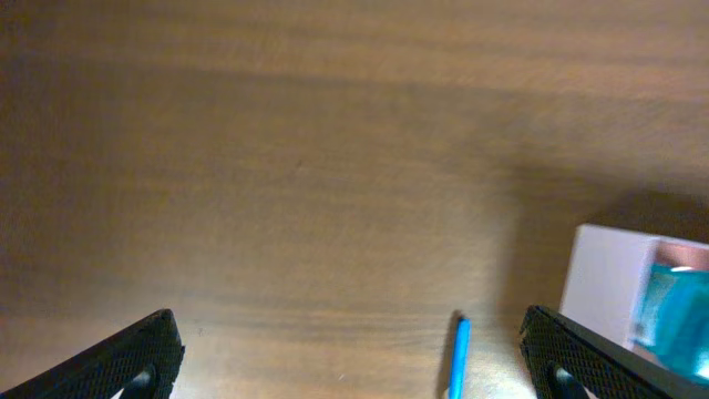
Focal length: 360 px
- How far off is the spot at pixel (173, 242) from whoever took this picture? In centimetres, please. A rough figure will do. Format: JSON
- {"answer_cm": 38}
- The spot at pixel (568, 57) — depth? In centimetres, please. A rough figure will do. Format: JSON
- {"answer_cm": 36}
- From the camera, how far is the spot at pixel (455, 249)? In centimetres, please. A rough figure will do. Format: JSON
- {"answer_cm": 37}
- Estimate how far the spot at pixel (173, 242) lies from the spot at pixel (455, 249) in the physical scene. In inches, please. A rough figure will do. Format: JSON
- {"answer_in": 12}
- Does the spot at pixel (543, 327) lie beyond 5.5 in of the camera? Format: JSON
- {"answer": false}
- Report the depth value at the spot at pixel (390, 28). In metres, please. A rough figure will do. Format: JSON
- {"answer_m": 0.37}
